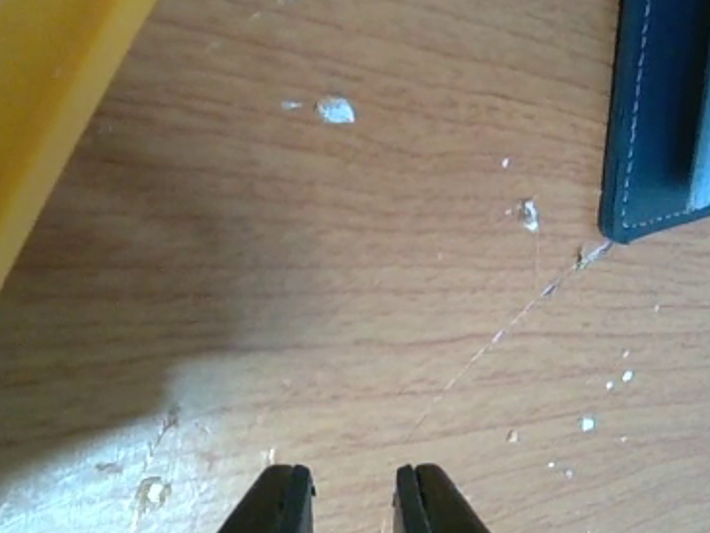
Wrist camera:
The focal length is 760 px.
As far as I can tell, pixel (594,382) is 0.17 m from the camera.
In camera coordinates, pixel (600,403) has a depth of 0.17 m.
Out of pixel (500,189) and pixel (189,463), the one further from the camera is pixel (500,189).
